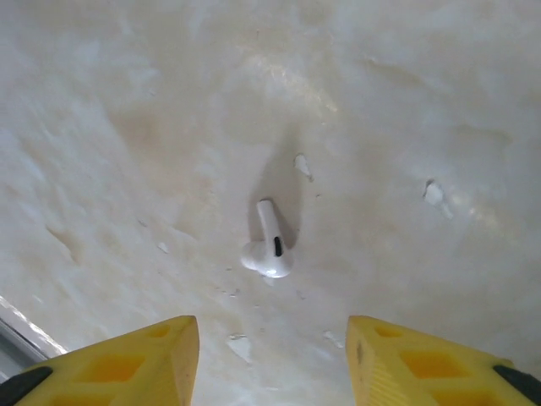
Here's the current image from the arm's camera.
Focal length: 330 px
Looking at this photo, what's the depth of the spot at column 177, row 224? Answer: 15.9 centimeters.
depth of the table at pixel column 128, row 101 Answer: 15.0 centimeters.
How far is the spot at column 498, row 179 to the table at pixel column 128, row 101? Answer: 15.4 centimeters.
